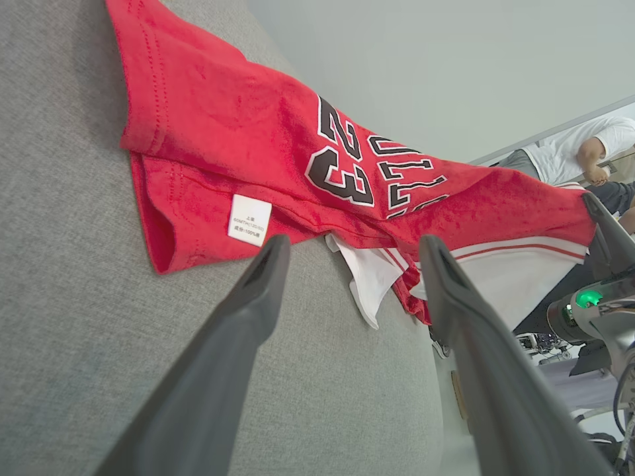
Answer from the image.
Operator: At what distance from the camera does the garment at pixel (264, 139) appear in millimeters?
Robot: 218 mm
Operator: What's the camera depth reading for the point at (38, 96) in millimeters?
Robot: 134 mm
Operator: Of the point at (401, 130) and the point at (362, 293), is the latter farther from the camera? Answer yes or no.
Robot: no
